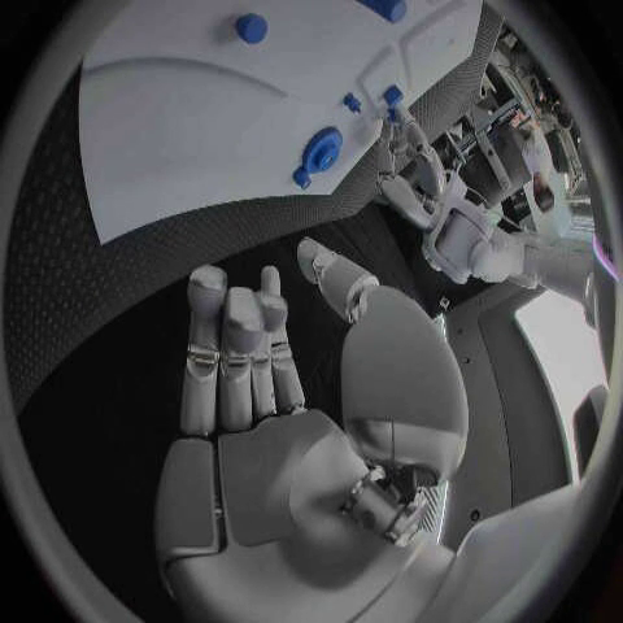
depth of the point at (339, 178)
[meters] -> Roughly 0.314m.
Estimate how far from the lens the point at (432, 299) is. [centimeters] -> Roughly 279.5cm.
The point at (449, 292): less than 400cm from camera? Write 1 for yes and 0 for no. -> 1
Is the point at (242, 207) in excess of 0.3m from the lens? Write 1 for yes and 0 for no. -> 0
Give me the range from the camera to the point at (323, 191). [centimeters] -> Roughly 32.5cm.
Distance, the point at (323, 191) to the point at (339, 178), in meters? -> Roughly 0.039m.
